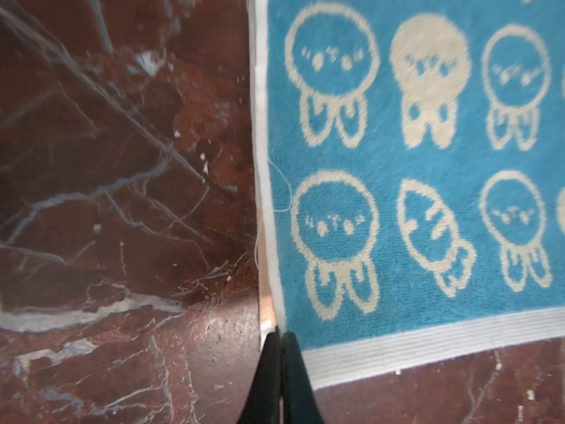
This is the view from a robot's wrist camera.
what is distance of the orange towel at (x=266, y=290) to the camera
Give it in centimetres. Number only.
11.7
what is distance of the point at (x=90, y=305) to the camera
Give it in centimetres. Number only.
12.0
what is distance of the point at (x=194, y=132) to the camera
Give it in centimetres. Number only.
12.1
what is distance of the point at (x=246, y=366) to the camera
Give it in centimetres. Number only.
13.8
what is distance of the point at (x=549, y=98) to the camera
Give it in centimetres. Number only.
14.4
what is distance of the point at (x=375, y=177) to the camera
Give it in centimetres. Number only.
12.4
